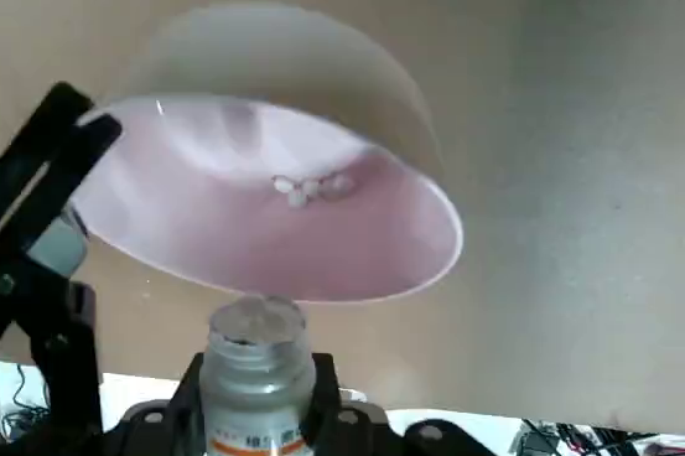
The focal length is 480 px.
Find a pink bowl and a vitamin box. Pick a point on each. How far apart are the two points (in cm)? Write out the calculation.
Pink bowl: pixel (265, 208), depth ≈ 20.1 cm
Vitamin box: pixel (258, 393), depth ≈ 11.9 cm
Gap in the image plane ≈ 4.8 cm
Depth gap = 20.1 - 11.9 = 8.2 cm
Total distance = √(gap in the image plane² + depth gap²) = √(4.8² + 8.2²) = 9.5 cm
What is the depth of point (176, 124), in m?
0.178
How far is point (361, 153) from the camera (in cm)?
17.9
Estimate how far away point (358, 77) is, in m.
0.106
